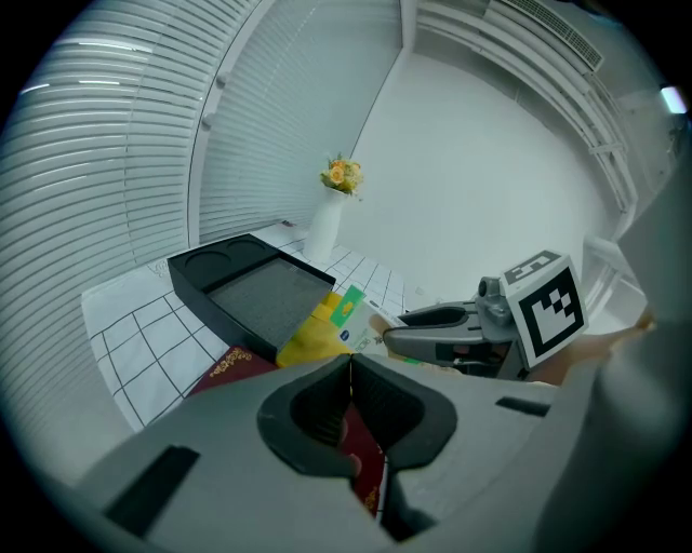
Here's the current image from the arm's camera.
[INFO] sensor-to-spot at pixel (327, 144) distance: 766 mm
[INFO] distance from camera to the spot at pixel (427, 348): 137 mm
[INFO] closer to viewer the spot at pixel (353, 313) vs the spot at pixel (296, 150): The spot at pixel (353, 313)
